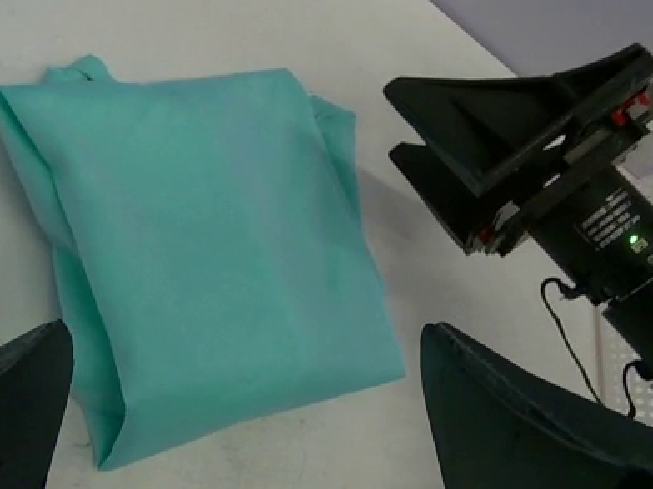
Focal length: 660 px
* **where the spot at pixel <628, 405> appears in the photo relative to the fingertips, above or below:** below
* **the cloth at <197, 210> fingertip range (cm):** 19
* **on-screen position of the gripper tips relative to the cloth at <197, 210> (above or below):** below
